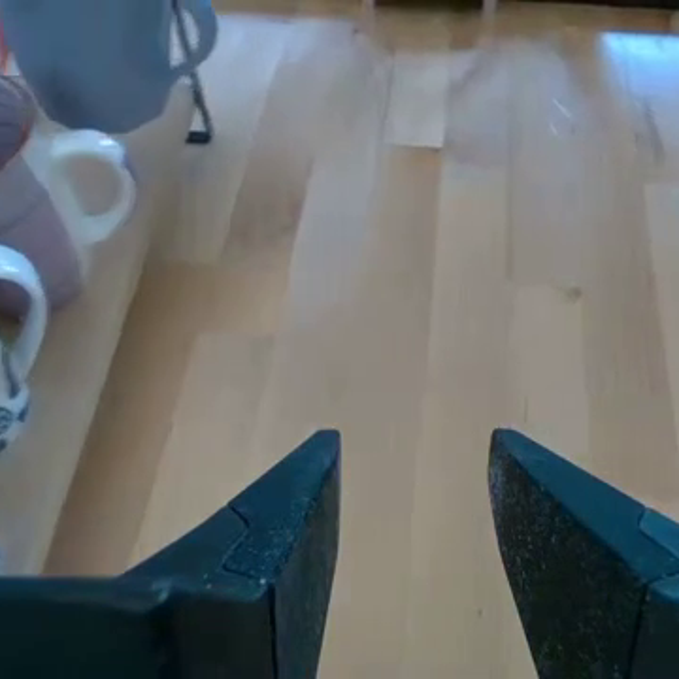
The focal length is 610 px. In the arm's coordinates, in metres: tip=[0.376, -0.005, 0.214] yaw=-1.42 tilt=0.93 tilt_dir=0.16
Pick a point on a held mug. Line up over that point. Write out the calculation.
Held mug: at (108, 48)
Where the gripper would land: (382, 636)
Offset right in the picture ≈ -0.135 m
Offset up in the picture ≈ 0.248 m
Picture right, in the arm's axes = (cos(yaw), sin(yaw)) = (cos(-1.42), sin(-1.42)) = (0.150, -0.989)
Picture up, in the arm's axes = (-sin(yaw), cos(yaw)) = (0.989, 0.150)
Move = offset right × picture right + offset up × picture up = -0.135 × (0.150, -0.989) + 0.248 × (0.989, 0.150) = (0.225, 0.171) m
Goal = tip + move = (0.376, -0.005) + (0.225, 0.171) = (0.601, 0.166) m
Distance to move = √(0.225² + 0.171²) = 0.283 m
Lined up already (within 0.02 m)? 0.283 ≥ 0.02, so no
